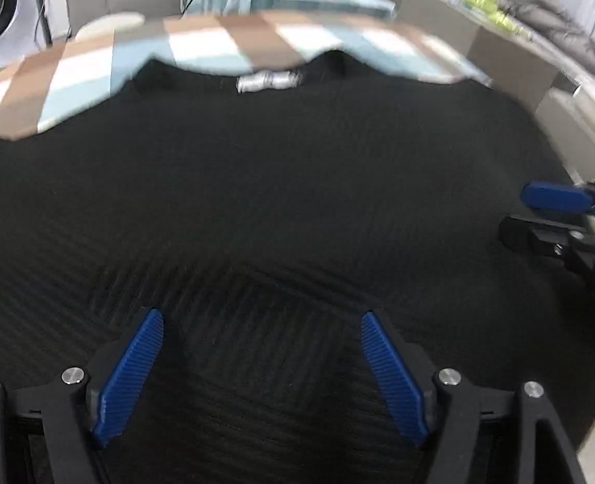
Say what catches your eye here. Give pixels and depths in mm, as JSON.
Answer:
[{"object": "checked tablecloth", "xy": [79, 72], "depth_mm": 263}, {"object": "black ribbed garment", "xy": [229, 191], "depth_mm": 182}, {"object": "white label", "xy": [269, 82], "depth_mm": 266}]

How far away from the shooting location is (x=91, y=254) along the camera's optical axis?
0.141 meters

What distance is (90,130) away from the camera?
0.184 meters

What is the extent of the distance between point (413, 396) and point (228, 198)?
14.3cm

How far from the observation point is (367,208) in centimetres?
19.7

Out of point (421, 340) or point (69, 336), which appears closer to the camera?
point (69, 336)

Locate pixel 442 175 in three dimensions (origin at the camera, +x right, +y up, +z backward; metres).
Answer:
(0.116, 0.051, -0.233)

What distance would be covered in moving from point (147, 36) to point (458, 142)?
0.388m

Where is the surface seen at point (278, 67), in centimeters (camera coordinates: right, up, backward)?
(-1.6, 18.7, -31.1)

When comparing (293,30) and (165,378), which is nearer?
(165,378)

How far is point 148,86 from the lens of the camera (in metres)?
0.224

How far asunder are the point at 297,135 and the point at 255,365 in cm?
16.1

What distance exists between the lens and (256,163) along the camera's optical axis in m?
0.200

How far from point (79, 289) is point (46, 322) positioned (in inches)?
0.99

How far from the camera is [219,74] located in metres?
0.261

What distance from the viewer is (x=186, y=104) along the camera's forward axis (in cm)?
22.0

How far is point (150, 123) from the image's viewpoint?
19.9cm

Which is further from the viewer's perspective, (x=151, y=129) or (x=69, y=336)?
(x=151, y=129)
